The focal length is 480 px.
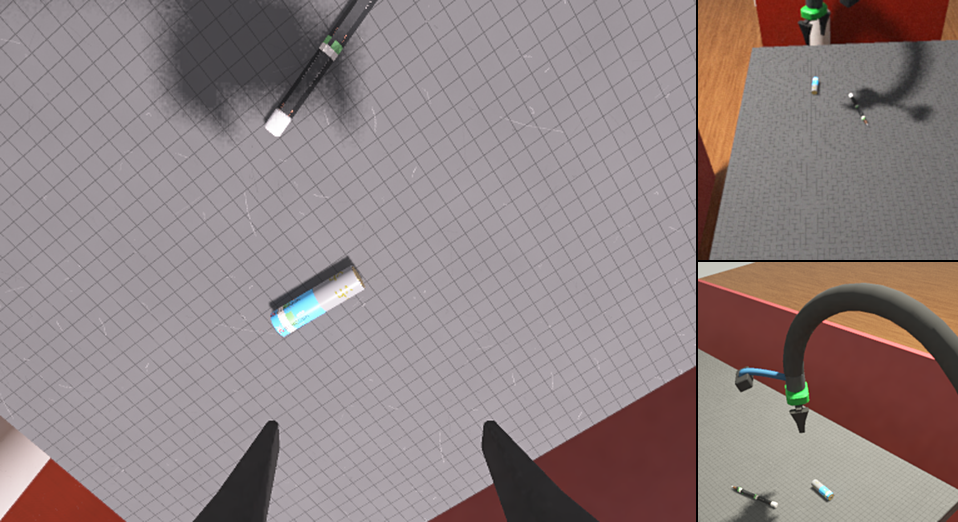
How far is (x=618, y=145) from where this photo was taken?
30.8cm

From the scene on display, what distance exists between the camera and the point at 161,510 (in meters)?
0.384

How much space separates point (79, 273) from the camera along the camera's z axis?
32.2 centimetres

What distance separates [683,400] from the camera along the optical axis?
667 mm

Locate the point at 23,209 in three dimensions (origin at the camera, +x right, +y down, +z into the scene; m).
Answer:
(-0.207, -0.033, 0.308)

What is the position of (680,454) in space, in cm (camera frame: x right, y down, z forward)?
(42.9, 24.9, 61.1)

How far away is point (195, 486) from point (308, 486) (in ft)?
0.294

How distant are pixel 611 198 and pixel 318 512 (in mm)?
327

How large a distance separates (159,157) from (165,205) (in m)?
0.030

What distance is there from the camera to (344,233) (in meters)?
0.320

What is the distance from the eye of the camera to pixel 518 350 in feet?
1.151

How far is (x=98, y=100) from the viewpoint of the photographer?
0.290 meters

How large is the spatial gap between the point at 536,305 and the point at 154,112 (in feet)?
0.930

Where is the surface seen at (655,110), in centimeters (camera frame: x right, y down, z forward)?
(19.3, -9.4, 30.3)

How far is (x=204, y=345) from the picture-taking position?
13.44 inches

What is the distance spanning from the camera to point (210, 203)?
31.1cm

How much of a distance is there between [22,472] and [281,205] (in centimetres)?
46.6
